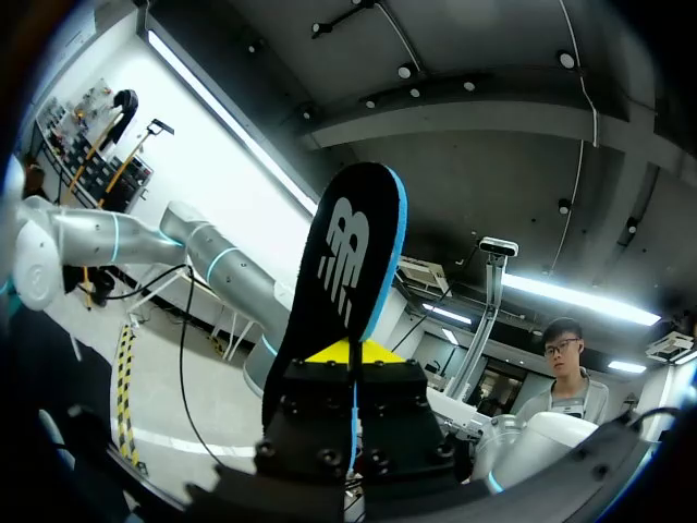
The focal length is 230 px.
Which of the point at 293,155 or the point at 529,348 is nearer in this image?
the point at 293,155

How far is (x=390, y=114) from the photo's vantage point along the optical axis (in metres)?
1.796

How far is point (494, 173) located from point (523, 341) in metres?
4.401

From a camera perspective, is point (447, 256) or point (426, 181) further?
point (447, 256)

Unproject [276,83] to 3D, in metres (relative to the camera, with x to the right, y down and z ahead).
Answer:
(-1.050, -2.360, 2.335)

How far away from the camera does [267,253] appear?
3224 mm

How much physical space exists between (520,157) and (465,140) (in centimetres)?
61.3

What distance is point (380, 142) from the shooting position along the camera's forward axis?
268.6cm

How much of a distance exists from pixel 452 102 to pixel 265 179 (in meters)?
2.591

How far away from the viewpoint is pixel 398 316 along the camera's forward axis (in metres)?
5.247

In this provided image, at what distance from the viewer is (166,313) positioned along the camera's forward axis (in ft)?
7.304

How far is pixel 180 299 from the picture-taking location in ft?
7.826

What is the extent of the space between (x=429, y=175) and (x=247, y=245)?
2632 mm

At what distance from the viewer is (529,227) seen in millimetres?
2284

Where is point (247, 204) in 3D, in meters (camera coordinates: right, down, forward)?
(-1.454, -0.725, 2.877)

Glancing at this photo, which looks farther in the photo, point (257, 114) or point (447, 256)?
point (447, 256)

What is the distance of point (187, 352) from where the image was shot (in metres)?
1.937

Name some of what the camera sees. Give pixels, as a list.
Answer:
- insole (346, 251)
